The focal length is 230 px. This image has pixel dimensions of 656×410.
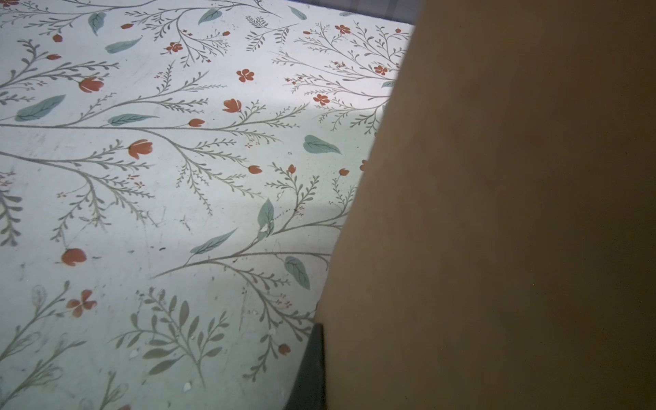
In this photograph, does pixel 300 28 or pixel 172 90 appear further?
pixel 300 28

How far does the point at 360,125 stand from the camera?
0.216m

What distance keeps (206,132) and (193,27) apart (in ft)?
0.435

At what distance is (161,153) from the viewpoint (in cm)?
16.6

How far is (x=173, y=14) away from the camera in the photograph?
237 mm

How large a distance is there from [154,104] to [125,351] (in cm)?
16.4

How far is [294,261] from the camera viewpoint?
14.9cm

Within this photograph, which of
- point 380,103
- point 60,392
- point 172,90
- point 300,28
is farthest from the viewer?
point 300,28

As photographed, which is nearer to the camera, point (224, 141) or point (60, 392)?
point (60, 392)

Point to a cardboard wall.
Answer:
(496, 213)

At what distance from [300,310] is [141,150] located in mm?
153

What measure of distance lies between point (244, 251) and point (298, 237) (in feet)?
0.115

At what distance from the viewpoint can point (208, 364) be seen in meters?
0.119

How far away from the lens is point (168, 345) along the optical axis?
0.119 m

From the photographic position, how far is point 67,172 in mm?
148

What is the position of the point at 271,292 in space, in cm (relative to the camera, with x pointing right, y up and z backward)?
(-3.4, -4.9, -13.9)

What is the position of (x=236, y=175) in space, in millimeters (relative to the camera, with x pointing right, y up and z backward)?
(-67, 21, -169)

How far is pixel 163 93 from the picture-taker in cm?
19.0
